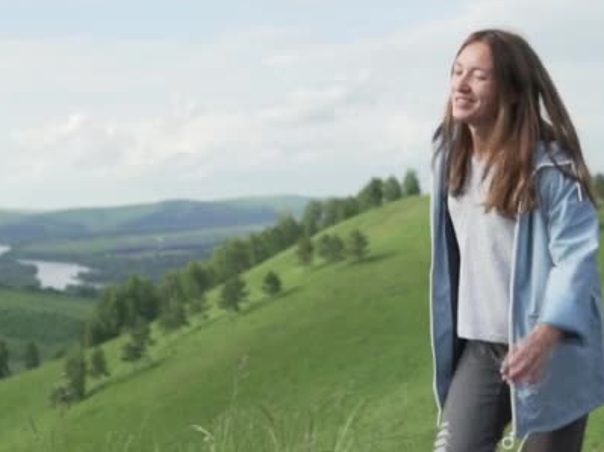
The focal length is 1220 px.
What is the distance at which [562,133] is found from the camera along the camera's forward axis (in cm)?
379

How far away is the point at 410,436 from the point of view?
4.64m

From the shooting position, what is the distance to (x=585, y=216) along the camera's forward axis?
3.65 metres

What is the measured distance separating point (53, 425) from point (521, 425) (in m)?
2.59

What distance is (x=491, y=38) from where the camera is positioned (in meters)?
3.84

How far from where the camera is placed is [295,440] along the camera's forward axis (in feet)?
13.9

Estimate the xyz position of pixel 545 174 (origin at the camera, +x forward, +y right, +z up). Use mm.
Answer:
(3697, 737, 156)

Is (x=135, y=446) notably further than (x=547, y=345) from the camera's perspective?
Yes

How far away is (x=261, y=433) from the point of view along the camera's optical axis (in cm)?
426

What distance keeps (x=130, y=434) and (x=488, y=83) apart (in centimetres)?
174

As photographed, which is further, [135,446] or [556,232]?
[135,446]

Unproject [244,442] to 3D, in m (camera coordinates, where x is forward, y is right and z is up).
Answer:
(4.18, -0.20, -0.74)

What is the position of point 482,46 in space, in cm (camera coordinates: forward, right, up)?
(384, 56, 56)

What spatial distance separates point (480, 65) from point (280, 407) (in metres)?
1.44

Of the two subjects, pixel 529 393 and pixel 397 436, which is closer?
pixel 529 393

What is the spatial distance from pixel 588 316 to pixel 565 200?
0.36 m

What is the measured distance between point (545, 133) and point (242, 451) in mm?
1450

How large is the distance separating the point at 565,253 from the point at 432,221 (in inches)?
18.2

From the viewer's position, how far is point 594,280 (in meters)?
3.59

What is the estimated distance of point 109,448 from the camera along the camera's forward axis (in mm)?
4135

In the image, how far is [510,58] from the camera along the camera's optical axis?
3.83 meters
